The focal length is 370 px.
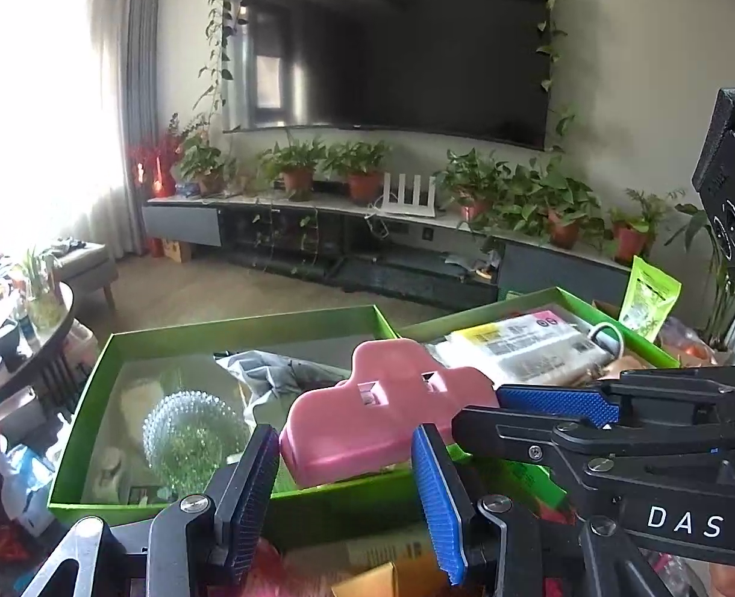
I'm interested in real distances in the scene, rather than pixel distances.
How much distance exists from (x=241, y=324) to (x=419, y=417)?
0.843 feet

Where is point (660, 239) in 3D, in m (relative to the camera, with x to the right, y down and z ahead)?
(1.262, -0.293, 1.227)

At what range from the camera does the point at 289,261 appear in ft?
5.949

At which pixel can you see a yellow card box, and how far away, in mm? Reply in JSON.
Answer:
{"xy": [399, 588], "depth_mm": 124}

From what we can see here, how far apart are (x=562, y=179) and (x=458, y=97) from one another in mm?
559

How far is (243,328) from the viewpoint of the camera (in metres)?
0.346

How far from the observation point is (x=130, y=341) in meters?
0.312

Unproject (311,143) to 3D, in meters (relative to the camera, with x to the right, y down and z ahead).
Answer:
(-0.267, -0.779, 1.739)

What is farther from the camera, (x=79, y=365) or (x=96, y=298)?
(x=96, y=298)

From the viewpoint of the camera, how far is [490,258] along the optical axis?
158.4cm

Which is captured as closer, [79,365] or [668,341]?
[79,365]

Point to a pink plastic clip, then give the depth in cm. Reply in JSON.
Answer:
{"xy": [385, 408], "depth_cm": 12.8}

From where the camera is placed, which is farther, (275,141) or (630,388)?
(275,141)

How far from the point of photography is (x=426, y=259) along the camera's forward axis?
1.649 meters

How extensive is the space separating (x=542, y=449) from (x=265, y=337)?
29.9 centimetres

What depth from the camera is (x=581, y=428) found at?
3.74 inches

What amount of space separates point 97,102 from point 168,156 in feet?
2.475

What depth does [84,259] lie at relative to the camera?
132.6cm

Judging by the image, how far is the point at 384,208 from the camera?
61.49 inches
